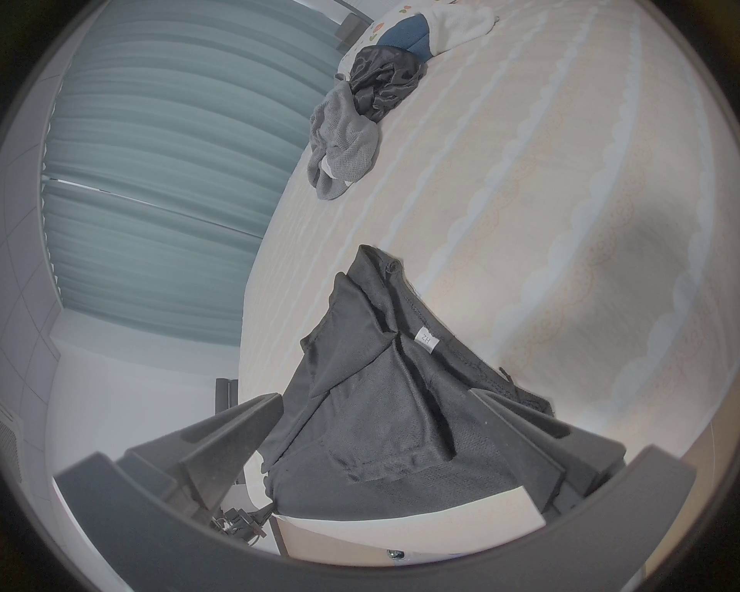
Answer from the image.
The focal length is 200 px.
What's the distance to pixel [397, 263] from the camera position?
19.6 centimeters.
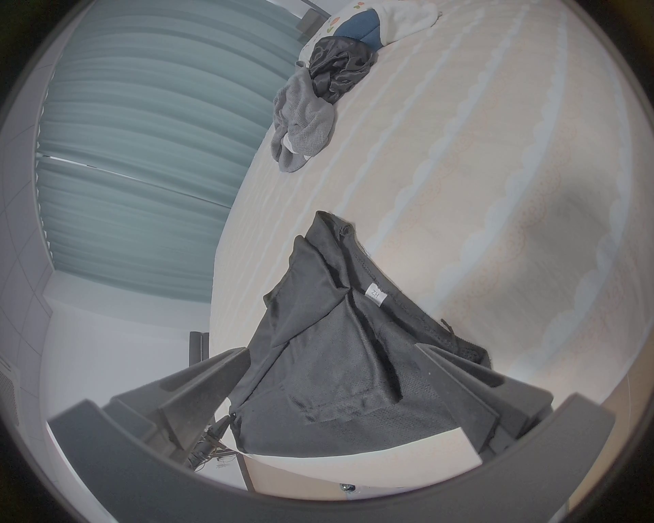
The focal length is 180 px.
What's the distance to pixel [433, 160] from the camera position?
13.2 centimeters.
